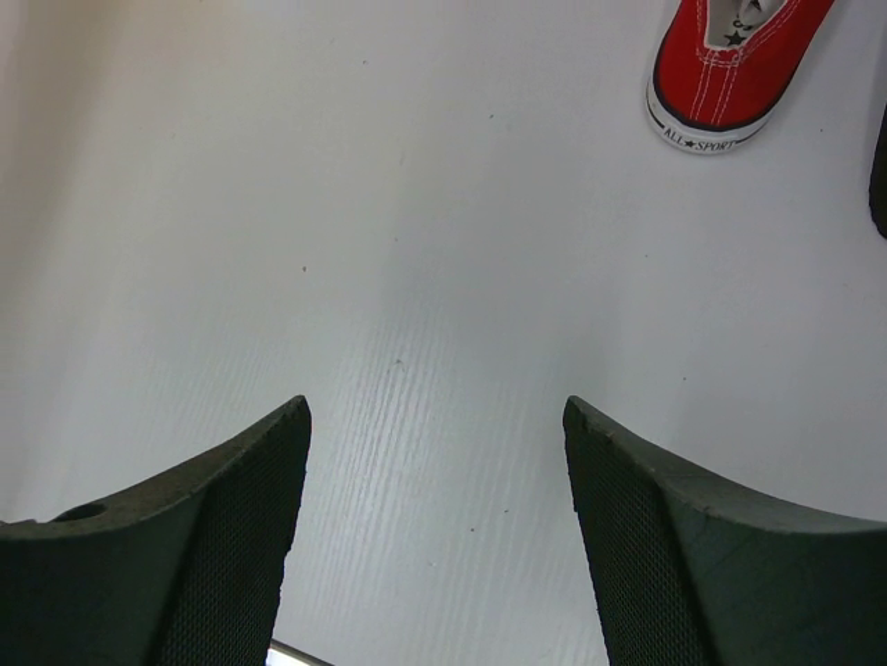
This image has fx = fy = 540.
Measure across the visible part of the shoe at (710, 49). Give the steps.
True span ≈ 6.1 cm
Opposite edges: (669, 27), (784, 89)
Span in the image = sqrt((784 - 669)^2 + (89 - 27)^2) = 131 px
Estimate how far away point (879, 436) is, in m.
0.25
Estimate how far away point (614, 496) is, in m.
0.10
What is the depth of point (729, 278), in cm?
27.5
